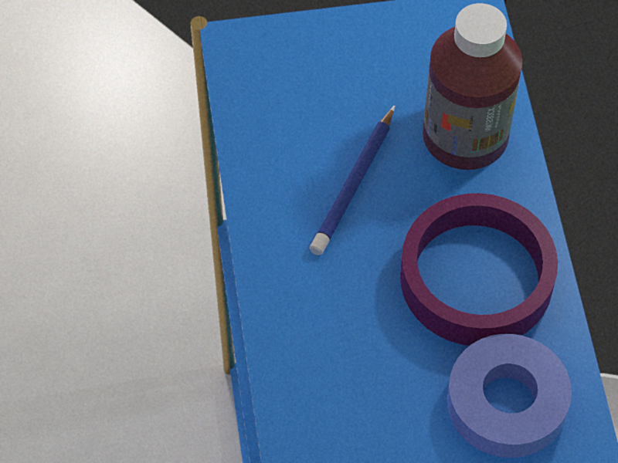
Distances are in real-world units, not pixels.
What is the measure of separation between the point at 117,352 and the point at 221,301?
18.0 cm

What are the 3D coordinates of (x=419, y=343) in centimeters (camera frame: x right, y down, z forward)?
(6.7, 6.8, 103.7)

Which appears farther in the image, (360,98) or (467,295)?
(360,98)

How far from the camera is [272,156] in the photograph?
1.106 meters

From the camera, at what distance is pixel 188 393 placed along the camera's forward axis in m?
1.602

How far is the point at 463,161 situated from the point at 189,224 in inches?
25.28

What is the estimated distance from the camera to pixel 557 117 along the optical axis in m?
2.677

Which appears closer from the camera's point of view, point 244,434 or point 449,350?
point 449,350

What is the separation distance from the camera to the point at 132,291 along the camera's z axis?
5.439 feet

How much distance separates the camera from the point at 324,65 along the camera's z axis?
114.3 centimetres

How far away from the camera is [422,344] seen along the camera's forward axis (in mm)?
1037

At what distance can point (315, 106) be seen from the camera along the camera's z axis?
1126 millimetres

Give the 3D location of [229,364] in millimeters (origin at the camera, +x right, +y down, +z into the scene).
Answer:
(-73, 123, 1594)

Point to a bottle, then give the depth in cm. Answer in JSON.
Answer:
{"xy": [472, 89], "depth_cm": 103.0}

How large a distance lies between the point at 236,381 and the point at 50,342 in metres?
0.184

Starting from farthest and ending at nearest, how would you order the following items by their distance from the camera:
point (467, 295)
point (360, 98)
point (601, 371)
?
point (601, 371)
point (360, 98)
point (467, 295)

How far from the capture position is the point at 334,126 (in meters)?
1.118

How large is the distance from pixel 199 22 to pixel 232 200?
0.143 meters
